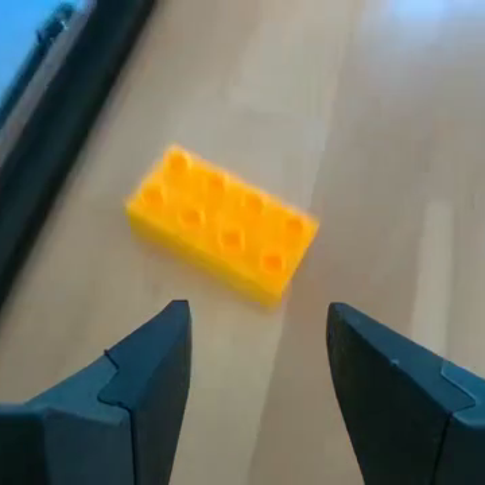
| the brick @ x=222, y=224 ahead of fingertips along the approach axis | 6.0 cm |
